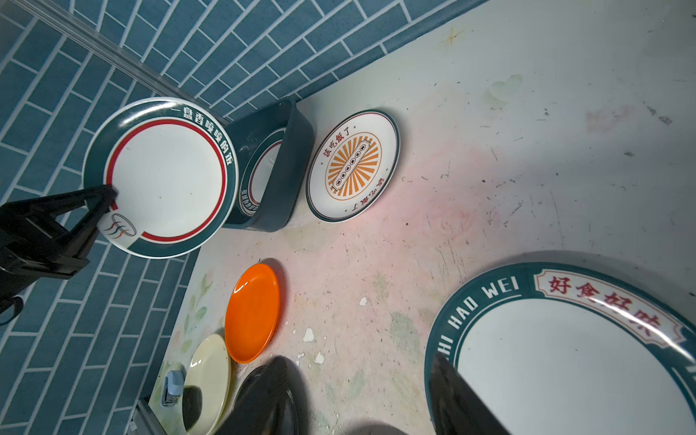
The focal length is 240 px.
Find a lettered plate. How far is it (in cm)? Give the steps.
Location: (160, 150)
Endpoints: (117, 192), (235, 152)
Apparent size = √((235 − 117)² + (192 − 152)²) = 125 px
Real size ≈ 14.2 cm
Distance = focal length × real size / apparent size = 240 × 14.2 / 125 = 27.3 cm
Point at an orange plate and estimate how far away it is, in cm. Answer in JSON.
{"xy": [255, 299], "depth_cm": 43.6}
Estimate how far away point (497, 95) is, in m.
0.289
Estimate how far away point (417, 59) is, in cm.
39.0
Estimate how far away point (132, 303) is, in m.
0.607
